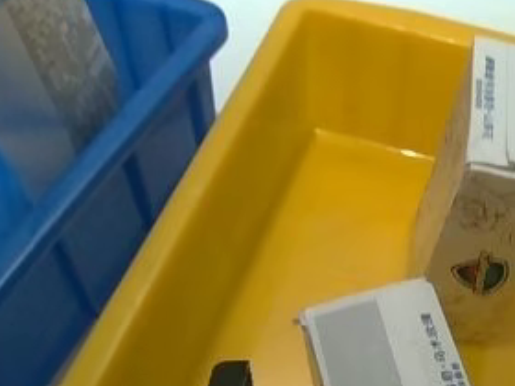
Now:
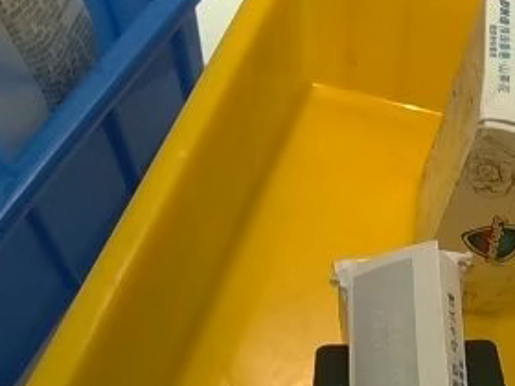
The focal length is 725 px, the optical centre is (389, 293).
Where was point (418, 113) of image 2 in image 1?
[413, 157]
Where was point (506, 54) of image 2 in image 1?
[490, 105]
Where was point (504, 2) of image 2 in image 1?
[490, 59]
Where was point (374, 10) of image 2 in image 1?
[373, 64]
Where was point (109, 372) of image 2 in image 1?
out of view
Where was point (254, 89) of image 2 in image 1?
[263, 134]
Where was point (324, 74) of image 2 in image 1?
[326, 122]
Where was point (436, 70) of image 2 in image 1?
[430, 119]
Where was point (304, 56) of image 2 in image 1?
[308, 104]
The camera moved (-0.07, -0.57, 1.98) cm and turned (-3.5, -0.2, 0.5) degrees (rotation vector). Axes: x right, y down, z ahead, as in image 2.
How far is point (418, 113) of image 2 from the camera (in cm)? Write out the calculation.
Same point in image 1: (413, 157)
Lens distortion: small
Corrected for the turn = (413, 157) rotated by (3.5, 0.2, -0.5) degrees = (414, 110)
Shift in x = 414 − 418 = -4 px, too small to triangulate
Estimated depth ≈ 31.5 cm
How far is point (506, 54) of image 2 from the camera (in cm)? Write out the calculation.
Same point in image 1: (490, 105)
Lens distortion: small
Corrected for the turn = (490, 105) rotated by (3.5, 0.2, -0.5) degrees = (493, 56)
Shift in x = 493 − 506 = -13 px
Pixels from centre = 493 − 389 = 104 px
Depth = (focal length × move right − pixels from centre × move ahead) ÷ shift = (725 × (-0.07) − 104 × 1.98) ÷ (-13) = (-50.75 − 205.92) ÷ (-13) = -256.67 ÷ (-13) = 19.7 cm
